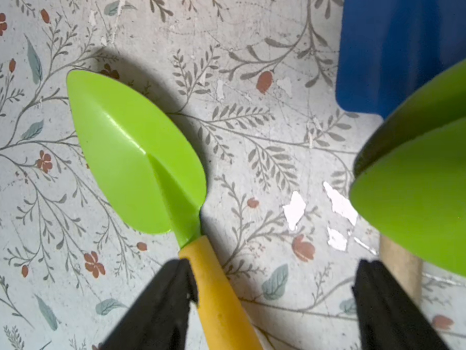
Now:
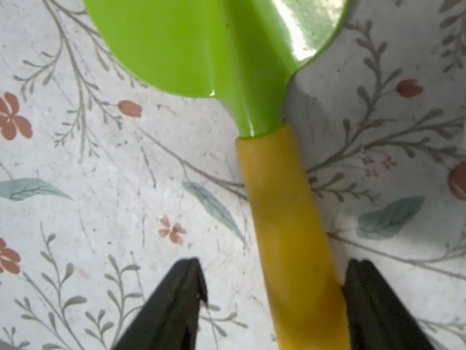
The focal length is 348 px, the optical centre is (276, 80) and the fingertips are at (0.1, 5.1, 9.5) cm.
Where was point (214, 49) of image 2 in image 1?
[162, 207]
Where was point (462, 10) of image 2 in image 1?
[257, 158]
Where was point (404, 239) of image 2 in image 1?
[289, 295]
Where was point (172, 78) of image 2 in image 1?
[149, 226]
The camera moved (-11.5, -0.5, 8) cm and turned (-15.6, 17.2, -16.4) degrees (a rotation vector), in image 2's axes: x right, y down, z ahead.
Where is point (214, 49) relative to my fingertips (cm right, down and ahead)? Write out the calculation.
In image 1: (162, 207)
Lens distortion: small
Corrected for the turn = (162, 207) rotated by (15.6, -17.2, 16.4) degrees = (17, 63)
Parallax in x = 17 − 214 = -197 px
Pixels from centre = 17 − 276 = -259 px
Depth = (focal length × move right − pixels from centre × move ahead) ÷ parallax = (348 × (-11.5) − (-259) × 8) ÷ (-197) = (-4002 − (-2072)) ÷ (-197) = -1930 ÷ (-197) = 9.8 cm
Right of the camera = (x − centre x) × depth ÷ focal length = (214 − 276) × 9.8 ÷ 348 = -1.7 cm
Down from the camera = (y − centre y) × depth ÷ focal length = (49 − 80) × 9.8 ÷ 348 = -0.9 cm
From the fingertips = (right, down, depth) − fingertips = (-1.7, -0.9, 9.8) − (0.1, 5.1, 9.5) = (-1.8, -6.0, 0.3) cm
Between the fingers? no
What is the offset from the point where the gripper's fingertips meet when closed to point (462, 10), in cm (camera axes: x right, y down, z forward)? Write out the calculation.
In image 1: (257, 158)
Lens distortion: small
Corrected for the turn = (257, 158) rotated by (15.6, -17.2, 16.4) degrees = (140, 40)
Parallax in x = 140 − 462 = -322 px
Pixels from centre = 140 − 276 = -136 px
Depth = (focal length × move right − pixels from centre × move ahead) ÷ parallax = (348 × (-11.5) − (-136) × 8) ÷ (-322) = (-4002 − (-1088)) ÷ (-322) = -2914 ÷ (-322) = 9.0 cm
Right of the camera = (x − centre x) × depth ÷ focal length = (462 − 276) × 9.0 ÷ 348 = 4.8 cm
Down from the camera = (y − centre y) × depth ÷ focal length = (10 − 80) × 9.0 ÷ 348 = -1.8 cm
From the fingertips = (right, down, depth) − fingertips = (4.8, -1.8, 9.0) − (0.1, 5.1, 9.5) = (4.7, -6.9, -0.5) cm
Between the fingers? no
